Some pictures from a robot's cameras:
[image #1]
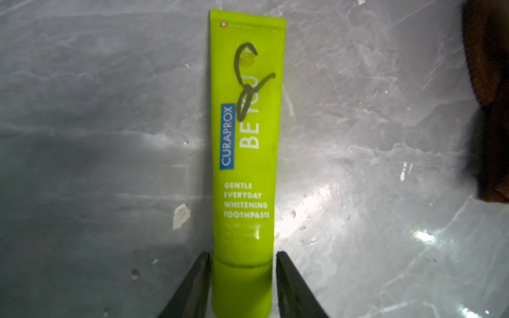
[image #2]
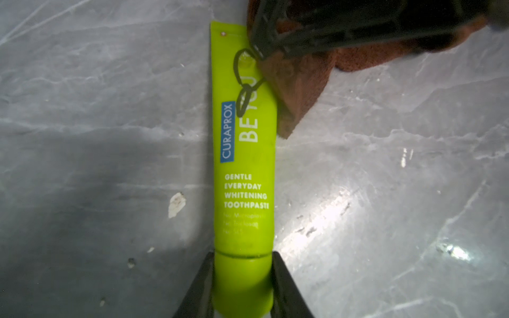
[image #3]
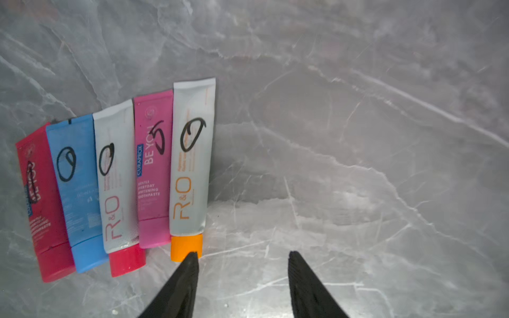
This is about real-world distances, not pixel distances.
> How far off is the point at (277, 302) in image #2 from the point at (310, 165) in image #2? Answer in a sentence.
The point at (277, 302) in image #2 lies at a distance from the point at (310, 165) in image #2 of about 7.0 centimeters.
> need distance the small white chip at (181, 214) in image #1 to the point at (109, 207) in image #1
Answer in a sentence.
The small white chip at (181, 214) in image #1 and the point at (109, 207) in image #1 are 3.7 centimeters apart.
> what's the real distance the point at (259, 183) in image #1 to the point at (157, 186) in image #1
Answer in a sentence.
From the point at (259, 183) in image #1 to the point at (157, 186) in image #1 it is 5.6 centimeters.
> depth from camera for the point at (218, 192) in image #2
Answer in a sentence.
The distance from the camera to the point at (218, 192) in image #2 is 9.1 centimeters.
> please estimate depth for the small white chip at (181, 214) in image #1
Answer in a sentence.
Along the camera's viewing axis, the small white chip at (181, 214) in image #1 is 9.9 centimeters out.
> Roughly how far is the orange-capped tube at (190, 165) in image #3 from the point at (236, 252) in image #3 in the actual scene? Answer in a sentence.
The point at (236, 252) in image #3 lies at a distance from the orange-capped tube at (190, 165) in image #3 of about 9.3 centimeters.
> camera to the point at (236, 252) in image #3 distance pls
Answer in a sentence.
From the lens, the point at (236, 252) in image #3 is about 17.7 centimeters away.
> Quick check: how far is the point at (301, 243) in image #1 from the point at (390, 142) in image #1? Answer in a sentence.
A string stretched from the point at (301, 243) in image #1 to the point at (390, 142) in image #1 would measure 8.9 centimeters.
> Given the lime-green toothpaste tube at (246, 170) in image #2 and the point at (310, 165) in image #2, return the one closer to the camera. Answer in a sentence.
Of the lime-green toothpaste tube at (246, 170) in image #2 and the point at (310, 165) in image #2, the one in front from the camera's view is the lime-green toothpaste tube at (246, 170) in image #2.
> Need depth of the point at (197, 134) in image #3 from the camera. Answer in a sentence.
The point at (197, 134) in image #3 has a depth from the camera of 17.8 centimeters.
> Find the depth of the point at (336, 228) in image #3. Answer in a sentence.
Along the camera's viewing axis, the point at (336, 228) in image #3 is 17.8 centimeters out.
